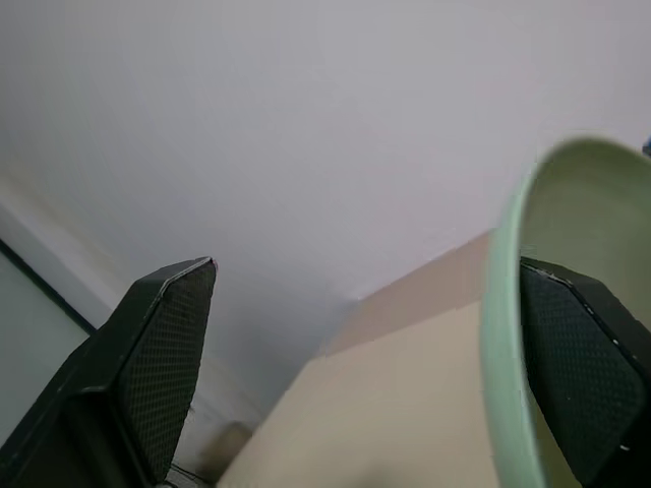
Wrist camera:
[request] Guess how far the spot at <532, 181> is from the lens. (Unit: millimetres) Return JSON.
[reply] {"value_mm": 92}
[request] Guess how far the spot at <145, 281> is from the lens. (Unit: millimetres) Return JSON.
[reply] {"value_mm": 77}
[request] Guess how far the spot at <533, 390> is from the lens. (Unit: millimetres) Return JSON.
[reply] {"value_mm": 80}
